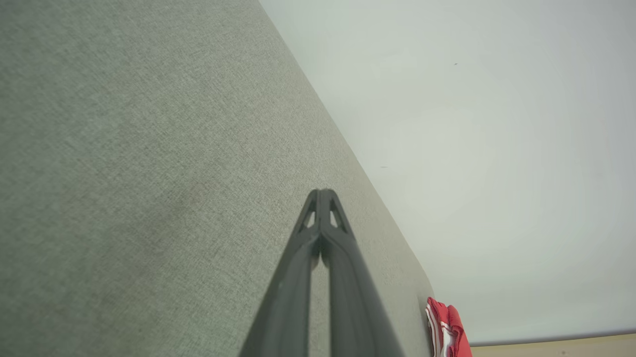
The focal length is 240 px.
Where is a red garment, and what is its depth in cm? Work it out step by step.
Pixel: (451, 346)
Opposite edges: (431, 330), (462, 325)
Apparent size = √((462 - 431)² + (330 - 325)²) = 31 px
True size ≈ 6.1 cm
Distance = focal length × true size / apparent size = 240 × 6.1 / 31 = 47.2 cm
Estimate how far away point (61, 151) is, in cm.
10.4
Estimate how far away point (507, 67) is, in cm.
46.9
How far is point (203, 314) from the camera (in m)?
0.14
